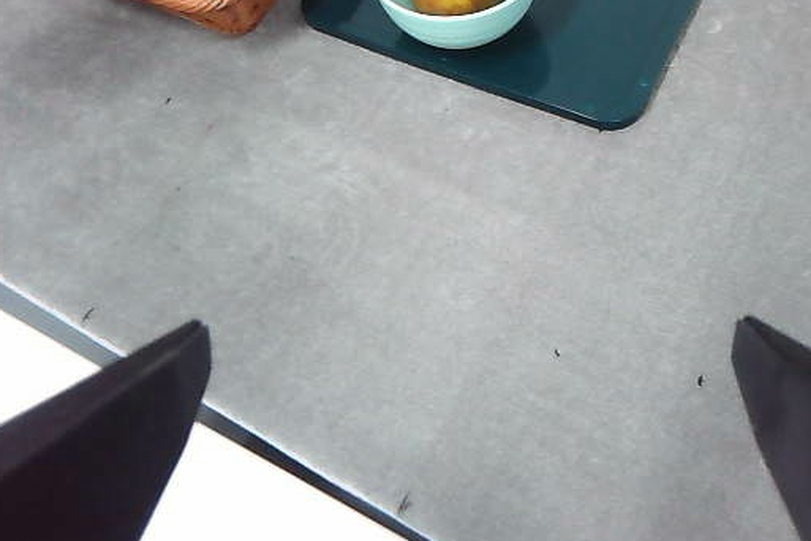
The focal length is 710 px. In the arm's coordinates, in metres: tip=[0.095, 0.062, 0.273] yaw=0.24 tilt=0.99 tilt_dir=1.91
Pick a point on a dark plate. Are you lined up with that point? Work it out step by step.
Dark plate: pixel (617, 32)
Where the gripper would land if lowered straight down: below the image
Gap right in the image ≈ 0.064 m
Gap up in the image ≈ 0.318 m
Image right, in the arm's axes = (cos(yaw), sin(yaw)) = (cos(0.24), sin(0.24)) = (0.971, 0.238)
Image up, in the arm's axes = (-sin(yaw), cos(yaw)) = (-0.238, 0.971)
Move = gap right * image right + gap up * image up = 0.064 * (0.971, 0.238) + 0.318 * (-0.238, 0.971) = (-0.014, 0.324) m
Target = tip + move = (0.095, 0.062) + (-0.014, 0.324) = (0.081, 0.386) m
Length of the move = sqrt((-0.014)^2 + 0.324^2) = 0.324 m
Lined up (within 0.02 m)? 0.324 >= 0.02, so no
